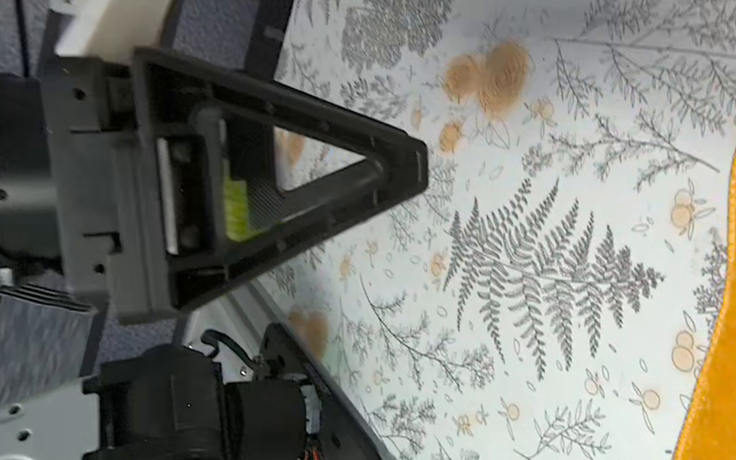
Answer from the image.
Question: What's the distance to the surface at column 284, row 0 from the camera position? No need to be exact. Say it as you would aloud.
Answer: Sixty-nine centimetres

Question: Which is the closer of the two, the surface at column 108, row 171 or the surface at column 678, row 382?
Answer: The surface at column 108, row 171

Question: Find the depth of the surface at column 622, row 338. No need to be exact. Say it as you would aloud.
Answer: Twenty-seven centimetres

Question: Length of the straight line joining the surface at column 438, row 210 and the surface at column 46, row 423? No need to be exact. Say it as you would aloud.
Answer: Twenty-six centimetres

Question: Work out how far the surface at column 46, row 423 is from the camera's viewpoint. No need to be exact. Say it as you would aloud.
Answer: Forty-one centimetres

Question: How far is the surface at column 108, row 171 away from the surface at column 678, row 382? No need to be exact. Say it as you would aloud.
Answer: Twenty-three centimetres

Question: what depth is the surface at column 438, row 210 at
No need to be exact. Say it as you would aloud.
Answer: Forty centimetres

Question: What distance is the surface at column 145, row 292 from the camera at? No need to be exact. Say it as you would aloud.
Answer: Seventeen centimetres

